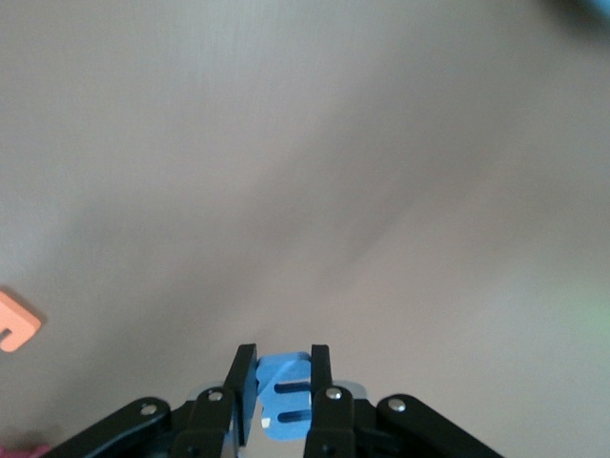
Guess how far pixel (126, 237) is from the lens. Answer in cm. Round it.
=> Looks like 21 cm.
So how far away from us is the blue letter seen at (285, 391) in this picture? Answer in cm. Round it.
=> 14 cm from the camera.
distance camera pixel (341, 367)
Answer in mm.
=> Close to 264 mm.
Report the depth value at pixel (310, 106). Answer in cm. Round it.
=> Depth: 21 cm.
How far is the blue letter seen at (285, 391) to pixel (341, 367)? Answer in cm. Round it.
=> ~13 cm
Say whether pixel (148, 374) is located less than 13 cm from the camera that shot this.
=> no
